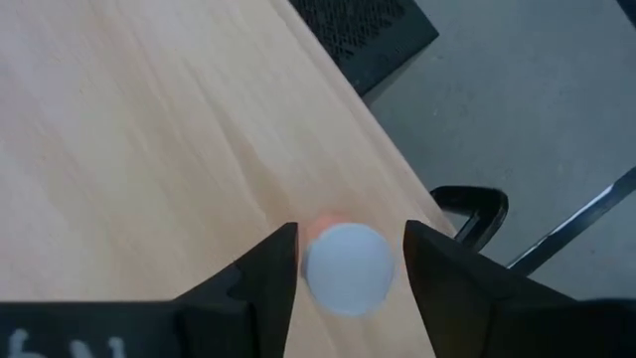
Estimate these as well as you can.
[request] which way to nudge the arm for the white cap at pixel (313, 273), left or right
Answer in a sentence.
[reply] In the photo, the white cap at pixel (313, 273) is found to the left of the gripper.
